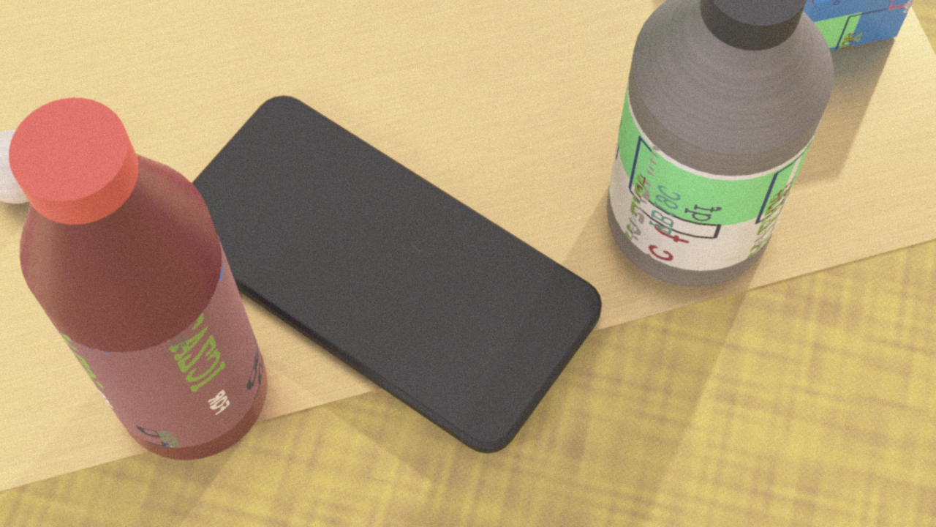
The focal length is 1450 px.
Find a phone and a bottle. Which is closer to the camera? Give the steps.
Phone: pixel (394, 273), depth ≈ 53.6 cm
Bottle: pixel (136, 282), depth ≈ 39.5 cm
Depths: 39.5 < 53.6
Closer to the camera: bottle
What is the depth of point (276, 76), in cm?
58.2
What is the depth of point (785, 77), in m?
0.439
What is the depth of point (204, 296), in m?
0.420
